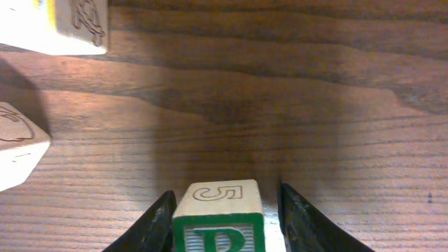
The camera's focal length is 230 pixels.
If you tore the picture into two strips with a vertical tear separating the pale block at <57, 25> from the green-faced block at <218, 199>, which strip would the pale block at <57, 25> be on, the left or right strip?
left
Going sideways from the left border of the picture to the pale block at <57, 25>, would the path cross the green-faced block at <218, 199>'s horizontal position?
no
